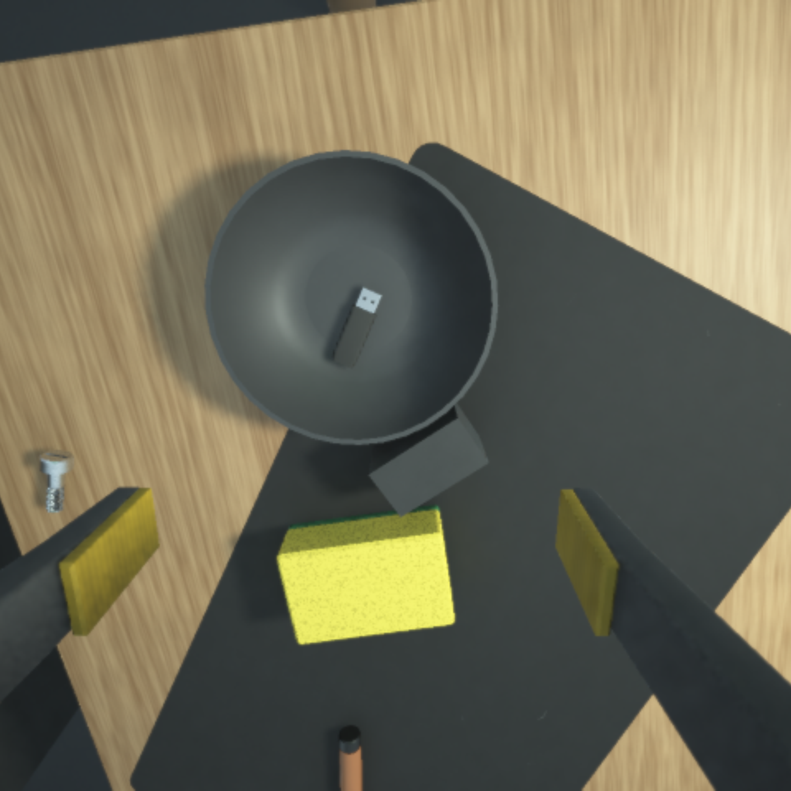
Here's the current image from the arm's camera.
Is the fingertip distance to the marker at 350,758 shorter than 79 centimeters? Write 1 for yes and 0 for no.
1
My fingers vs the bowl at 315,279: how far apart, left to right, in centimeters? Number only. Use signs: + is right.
-4.9
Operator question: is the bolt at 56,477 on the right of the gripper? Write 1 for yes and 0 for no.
0
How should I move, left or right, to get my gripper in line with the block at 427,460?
right
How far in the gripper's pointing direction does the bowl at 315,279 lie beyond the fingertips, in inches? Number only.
9.7
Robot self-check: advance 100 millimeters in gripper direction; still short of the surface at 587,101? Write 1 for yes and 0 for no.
1
